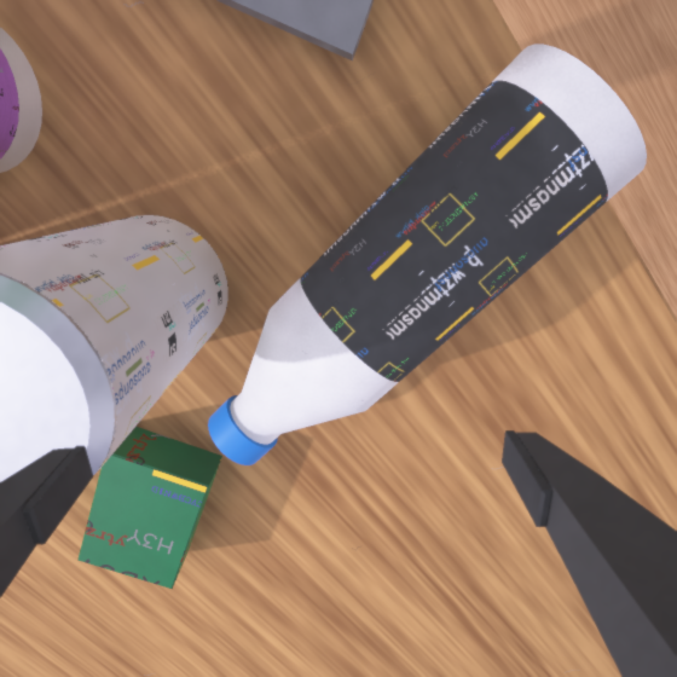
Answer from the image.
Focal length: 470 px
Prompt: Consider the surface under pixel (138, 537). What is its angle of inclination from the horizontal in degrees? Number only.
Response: 0

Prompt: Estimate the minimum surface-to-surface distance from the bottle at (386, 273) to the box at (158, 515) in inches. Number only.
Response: 1.3

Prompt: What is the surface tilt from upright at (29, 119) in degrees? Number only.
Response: 0

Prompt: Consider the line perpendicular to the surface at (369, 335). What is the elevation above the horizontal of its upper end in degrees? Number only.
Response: 88

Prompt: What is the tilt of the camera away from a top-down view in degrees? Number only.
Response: 20

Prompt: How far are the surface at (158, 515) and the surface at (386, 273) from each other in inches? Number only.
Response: 6.8

